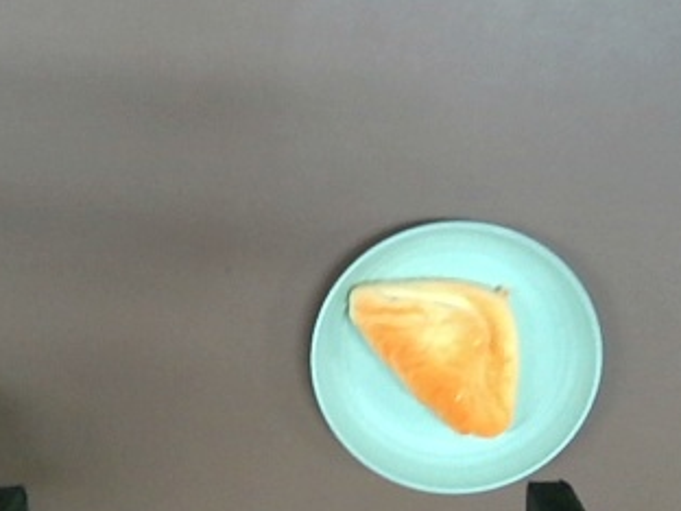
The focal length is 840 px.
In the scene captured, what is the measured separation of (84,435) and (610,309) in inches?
15.51

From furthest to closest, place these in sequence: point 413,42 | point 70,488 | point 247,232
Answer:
point 70,488 > point 247,232 > point 413,42

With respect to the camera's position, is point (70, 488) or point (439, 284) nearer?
point (439, 284)

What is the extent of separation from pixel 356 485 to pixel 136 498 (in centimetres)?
16.7

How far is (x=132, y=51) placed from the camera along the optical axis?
0.557 meters

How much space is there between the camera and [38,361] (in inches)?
24.43

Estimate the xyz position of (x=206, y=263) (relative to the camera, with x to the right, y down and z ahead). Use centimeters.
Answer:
(-9.4, 0.5, 59.6)

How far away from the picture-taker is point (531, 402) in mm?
604

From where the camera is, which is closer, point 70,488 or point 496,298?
point 496,298

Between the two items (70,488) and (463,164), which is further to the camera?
(70,488)

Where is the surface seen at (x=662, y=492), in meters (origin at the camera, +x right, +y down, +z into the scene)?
(0.237, 0.174, 0.633)

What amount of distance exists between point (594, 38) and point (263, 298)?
0.288 m

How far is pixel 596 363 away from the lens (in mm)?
589

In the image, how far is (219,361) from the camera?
616 mm

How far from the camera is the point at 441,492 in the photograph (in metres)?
0.616

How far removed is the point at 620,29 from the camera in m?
0.543

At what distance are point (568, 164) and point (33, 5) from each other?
0.376 meters

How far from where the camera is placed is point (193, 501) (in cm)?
64.8

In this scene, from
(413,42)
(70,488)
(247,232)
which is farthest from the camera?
(70,488)

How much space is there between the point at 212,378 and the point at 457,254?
0.199 metres

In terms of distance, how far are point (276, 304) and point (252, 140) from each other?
118mm

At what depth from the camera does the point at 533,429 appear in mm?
608

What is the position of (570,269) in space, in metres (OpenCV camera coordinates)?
(0.157, 0.009, 0.578)
